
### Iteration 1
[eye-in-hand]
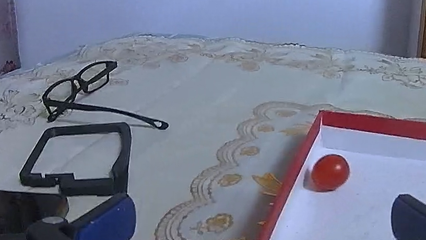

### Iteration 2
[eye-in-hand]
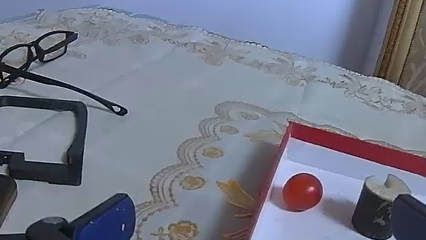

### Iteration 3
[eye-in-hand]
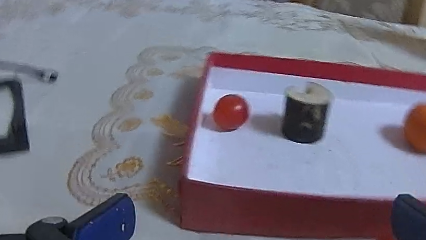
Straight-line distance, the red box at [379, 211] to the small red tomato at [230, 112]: 5 in.

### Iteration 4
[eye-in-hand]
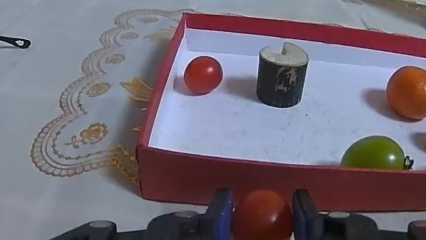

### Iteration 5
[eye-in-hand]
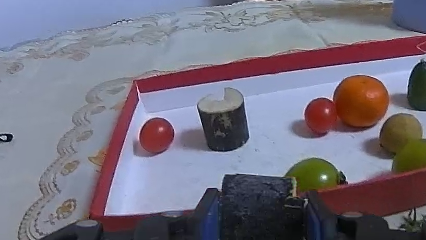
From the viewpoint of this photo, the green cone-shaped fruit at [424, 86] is 12 in away.
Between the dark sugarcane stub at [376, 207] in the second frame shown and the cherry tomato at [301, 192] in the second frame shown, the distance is 2 in.
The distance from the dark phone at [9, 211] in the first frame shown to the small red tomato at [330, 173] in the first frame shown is 9 in.
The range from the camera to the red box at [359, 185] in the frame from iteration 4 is 7 in.
